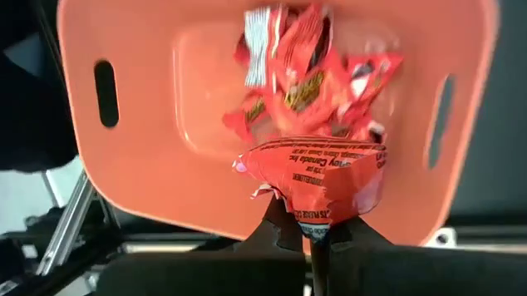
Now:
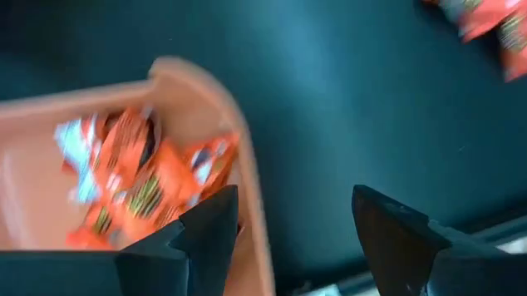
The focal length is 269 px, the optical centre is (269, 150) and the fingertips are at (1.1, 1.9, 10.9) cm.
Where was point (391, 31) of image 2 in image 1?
out of view
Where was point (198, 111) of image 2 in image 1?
[366, 24]
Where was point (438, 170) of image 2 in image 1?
out of view
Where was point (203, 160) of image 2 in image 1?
[362, 73]
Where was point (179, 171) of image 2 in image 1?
[339, 77]
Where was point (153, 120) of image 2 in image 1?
[329, 21]
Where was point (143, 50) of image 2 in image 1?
out of view
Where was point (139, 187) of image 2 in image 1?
[303, 84]
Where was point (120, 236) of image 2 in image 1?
[261, 129]
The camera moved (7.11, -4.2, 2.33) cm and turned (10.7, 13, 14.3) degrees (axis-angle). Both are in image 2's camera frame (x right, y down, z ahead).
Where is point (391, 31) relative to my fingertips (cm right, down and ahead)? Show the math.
In image 1: out of view, so can't triangulate
Estimated depth ≈ 23.4 cm
Right of the camera ≈ 10.8 cm
Down from the camera ≈ -10.5 cm
From the fingertips = (right, down, depth) - fingertips = (10.8, -10.5, 23.4) - (1.1, 1.9, 10.9) = (9.7, -12.4, 12.5) cm
Would closing now pinch that exact spot? no
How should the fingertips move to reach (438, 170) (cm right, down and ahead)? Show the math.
In image 1: out of view, so can't triangulate
Estimated depth ≈ 24.8 cm
Right of the camera ≈ 15.8 cm
Down from the camera ≈ 1.8 cm
From the fingertips = (right, down, depth) - fingertips = (15.8, 1.8, 24.8) - (1.1, 1.9, 10.9) = (14.7, -0.1, 13.9) cm
Would closing now pinch that exact spot? no
